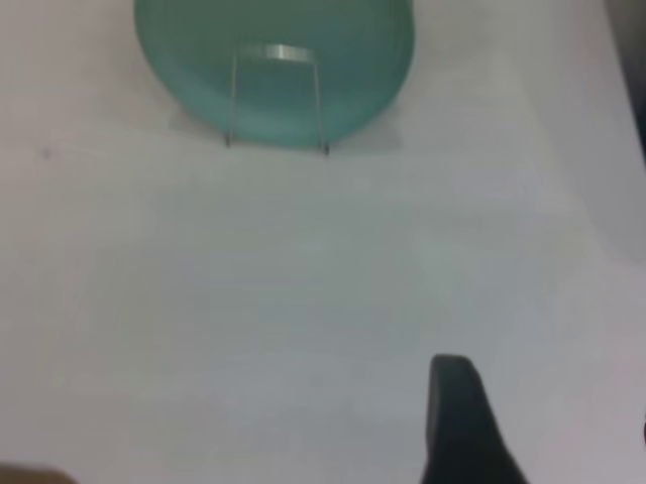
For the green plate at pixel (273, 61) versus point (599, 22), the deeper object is point (599, 22).
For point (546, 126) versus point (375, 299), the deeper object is point (546, 126).
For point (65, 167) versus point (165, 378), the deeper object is point (65, 167).
